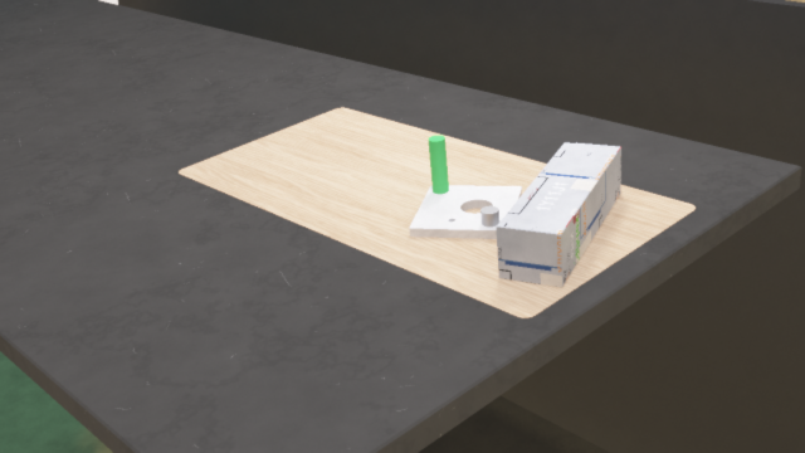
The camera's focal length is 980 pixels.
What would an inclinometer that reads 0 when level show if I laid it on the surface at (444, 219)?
~1 degree

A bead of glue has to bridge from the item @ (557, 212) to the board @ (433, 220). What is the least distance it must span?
~1.9 cm

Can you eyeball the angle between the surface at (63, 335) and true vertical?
~90 degrees

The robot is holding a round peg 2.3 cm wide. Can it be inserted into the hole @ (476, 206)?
yep

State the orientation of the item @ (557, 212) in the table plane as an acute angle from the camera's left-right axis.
~64 degrees

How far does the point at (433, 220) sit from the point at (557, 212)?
~15.9 cm

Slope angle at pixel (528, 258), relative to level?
~90 degrees

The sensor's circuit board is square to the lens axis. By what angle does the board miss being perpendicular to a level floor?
~26 degrees

